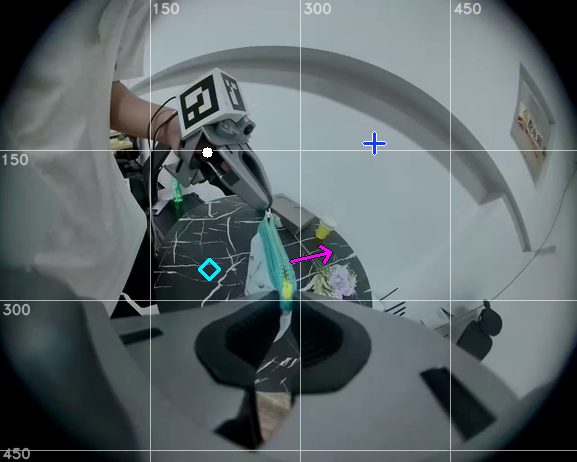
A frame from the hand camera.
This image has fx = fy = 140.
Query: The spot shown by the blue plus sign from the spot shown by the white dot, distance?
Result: about 69.9 cm
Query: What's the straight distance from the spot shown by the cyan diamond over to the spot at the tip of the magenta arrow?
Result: about 48.3 cm
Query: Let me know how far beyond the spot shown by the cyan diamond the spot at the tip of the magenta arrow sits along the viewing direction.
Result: about 25.5 cm
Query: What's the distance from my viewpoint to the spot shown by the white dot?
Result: about 15.3 cm
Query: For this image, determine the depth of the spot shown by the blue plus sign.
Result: about 52.1 cm
